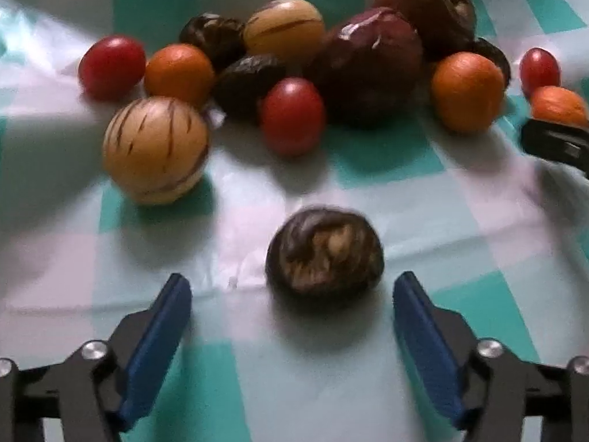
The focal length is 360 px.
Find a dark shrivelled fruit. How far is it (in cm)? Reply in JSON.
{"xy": [324, 255], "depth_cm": 11.3}
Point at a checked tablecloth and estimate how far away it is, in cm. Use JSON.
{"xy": [27, 324], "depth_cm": 11.1}
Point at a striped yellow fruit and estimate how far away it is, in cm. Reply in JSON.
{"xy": [157, 151], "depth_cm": 12.4}
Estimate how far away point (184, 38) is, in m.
0.18
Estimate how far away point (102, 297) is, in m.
0.12
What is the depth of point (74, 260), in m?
0.13
